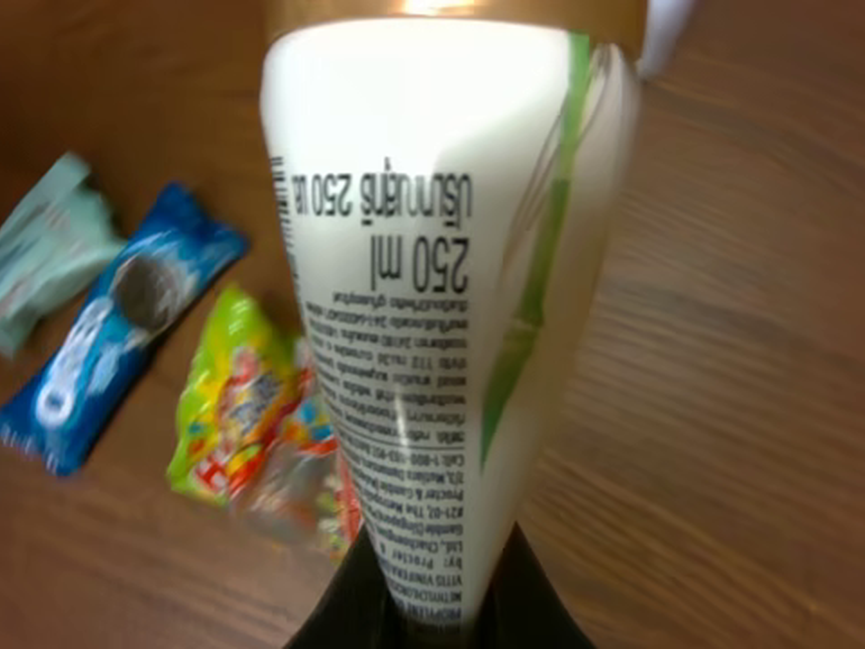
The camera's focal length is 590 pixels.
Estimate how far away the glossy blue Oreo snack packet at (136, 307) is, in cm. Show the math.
Physical size ≈ 18.7 cm
Edge pixels: (26, 451), (206, 217)
Apparent size = √((206 − 26)² + (451 − 217)²) = 295 px
Distance from the camera = focal length × physical size ÷ apparent size = 590 × 18.7 ÷ 295 = 37.4 cm
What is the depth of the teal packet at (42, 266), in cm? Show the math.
Physical size ≈ 6.2 cm
Edge pixels: (4, 226), (71, 296)
Apparent size = √((71 − 4)² + (296 − 226)²) = 97 px
Distance from the camera = focal length × physical size ÷ apparent size = 590 × 6.2 ÷ 97 = 37.7 cm
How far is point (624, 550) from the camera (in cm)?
32.4
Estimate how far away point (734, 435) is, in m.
0.316
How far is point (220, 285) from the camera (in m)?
0.375
